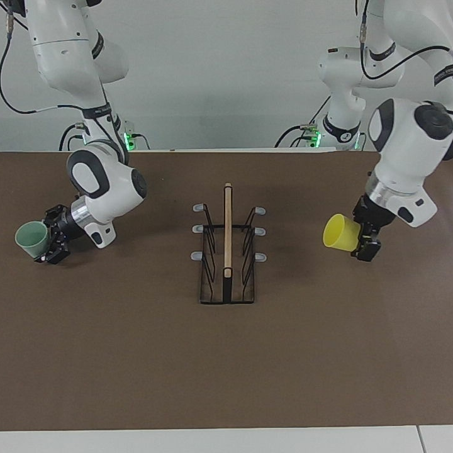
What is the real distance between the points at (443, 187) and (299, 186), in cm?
43.7
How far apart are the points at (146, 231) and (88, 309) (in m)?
0.253
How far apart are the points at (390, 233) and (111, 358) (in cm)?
79.2
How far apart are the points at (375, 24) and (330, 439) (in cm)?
99.6
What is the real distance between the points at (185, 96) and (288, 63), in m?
0.487
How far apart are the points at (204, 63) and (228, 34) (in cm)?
16.1
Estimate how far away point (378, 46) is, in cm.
104.4
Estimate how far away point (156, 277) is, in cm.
98.1
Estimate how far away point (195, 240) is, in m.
1.046
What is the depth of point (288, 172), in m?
1.205
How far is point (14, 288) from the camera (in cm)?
95.2
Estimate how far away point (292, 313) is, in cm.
93.0
